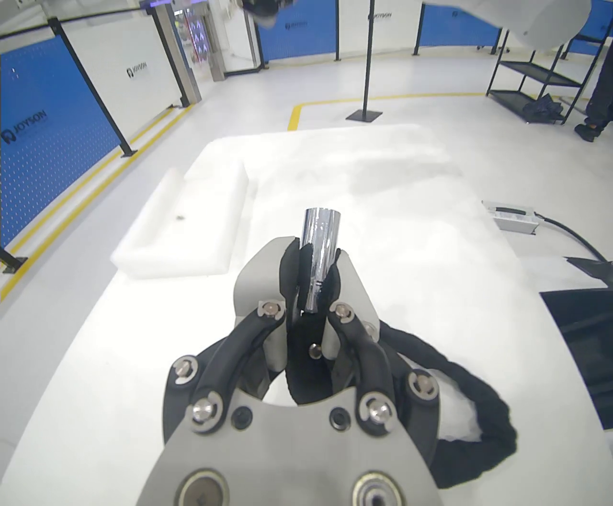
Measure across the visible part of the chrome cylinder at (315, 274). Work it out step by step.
True size ≈ 5.1 cm
Edge pixels: (312, 312), (323, 208)
Size in pixels = √((323 − 312)² + (312 − 208)²) = 105 px
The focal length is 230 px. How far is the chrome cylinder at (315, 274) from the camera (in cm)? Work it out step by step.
Distance from the camera = focal length × true size / size in pixels = 230 × 5.1 / 105 = 11.2 cm
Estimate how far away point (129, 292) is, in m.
0.334
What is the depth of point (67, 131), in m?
1.728
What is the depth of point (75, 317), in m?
1.062
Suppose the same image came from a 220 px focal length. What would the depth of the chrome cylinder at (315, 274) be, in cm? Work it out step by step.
Distance from the camera = focal length × true size / size in pixels = 220 × 5.1 / 105 = 10.7 cm
